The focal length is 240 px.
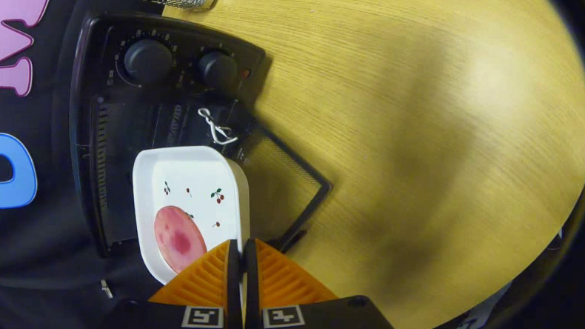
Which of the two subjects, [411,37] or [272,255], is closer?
[272,255]

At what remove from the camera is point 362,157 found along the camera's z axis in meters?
0.223

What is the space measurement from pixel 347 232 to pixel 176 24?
0.273 m

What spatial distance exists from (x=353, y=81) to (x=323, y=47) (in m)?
0.052

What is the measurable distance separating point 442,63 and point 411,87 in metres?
0.039

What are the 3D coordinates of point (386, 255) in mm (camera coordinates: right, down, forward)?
(101, 108, 225)

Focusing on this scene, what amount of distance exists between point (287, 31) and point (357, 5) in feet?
0.290

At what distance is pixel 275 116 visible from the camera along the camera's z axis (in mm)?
272

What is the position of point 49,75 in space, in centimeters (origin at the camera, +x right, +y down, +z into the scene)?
(-62.6, -25.8, 35.0)

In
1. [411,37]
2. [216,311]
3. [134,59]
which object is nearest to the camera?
[216,311]

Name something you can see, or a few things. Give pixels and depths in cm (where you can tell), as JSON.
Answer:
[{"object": "white square dish", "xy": [203, 179]}, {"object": "round wooden table", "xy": [418, 90], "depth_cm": 17.6}, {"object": "black toaster oven", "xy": [151, 90], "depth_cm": 16.1}]

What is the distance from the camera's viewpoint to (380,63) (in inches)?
7.41

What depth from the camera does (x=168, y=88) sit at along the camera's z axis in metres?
0.171

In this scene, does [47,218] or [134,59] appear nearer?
[134,59]

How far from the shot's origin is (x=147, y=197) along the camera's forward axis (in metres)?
0.208

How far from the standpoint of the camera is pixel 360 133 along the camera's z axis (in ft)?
0.718

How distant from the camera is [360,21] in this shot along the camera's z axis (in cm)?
18.4

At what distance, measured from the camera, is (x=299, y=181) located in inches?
10.33
